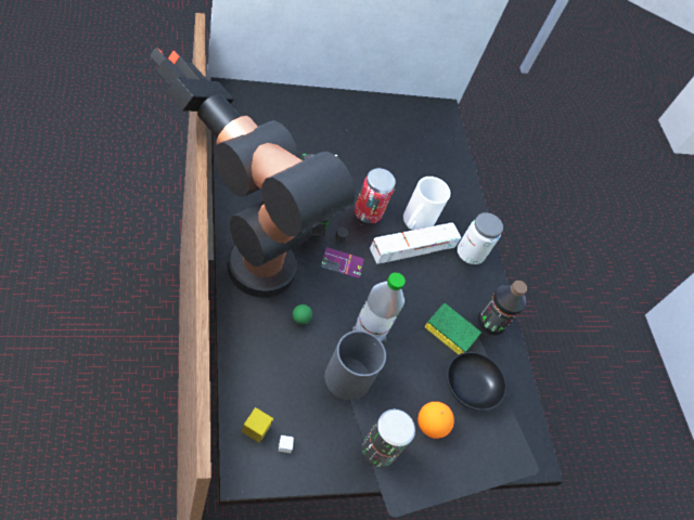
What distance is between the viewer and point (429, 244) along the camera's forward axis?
1566mm

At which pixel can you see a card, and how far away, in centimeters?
(343,262), 153.3 centimeters

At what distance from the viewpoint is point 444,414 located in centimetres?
131.6

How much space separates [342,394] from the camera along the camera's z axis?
134.1 cm

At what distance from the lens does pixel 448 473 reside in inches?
51.93

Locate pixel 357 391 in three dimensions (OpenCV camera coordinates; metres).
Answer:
(0.019, 0.245, 1.324)

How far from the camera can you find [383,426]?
1.210 meters

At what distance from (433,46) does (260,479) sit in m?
1.109

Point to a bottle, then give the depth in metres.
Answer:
(502,308), 1.439 metres

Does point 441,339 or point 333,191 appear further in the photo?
point 441,339

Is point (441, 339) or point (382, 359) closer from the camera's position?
point (382, 359)

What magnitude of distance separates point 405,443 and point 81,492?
113.8cm

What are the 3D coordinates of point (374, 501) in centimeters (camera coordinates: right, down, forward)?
(8.2, 71.2, 209.7)

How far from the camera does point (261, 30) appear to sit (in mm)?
1657

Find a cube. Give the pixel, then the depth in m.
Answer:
(257,425), 1.250 m

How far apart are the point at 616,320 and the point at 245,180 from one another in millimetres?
1892

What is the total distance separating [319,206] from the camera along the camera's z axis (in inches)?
45.33

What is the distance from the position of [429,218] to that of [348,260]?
211 millimetres

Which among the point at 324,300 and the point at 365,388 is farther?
the point at 324,300

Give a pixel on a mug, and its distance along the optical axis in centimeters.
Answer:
(423,208), 156.5 centimeters

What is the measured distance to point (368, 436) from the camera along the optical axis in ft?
4.183
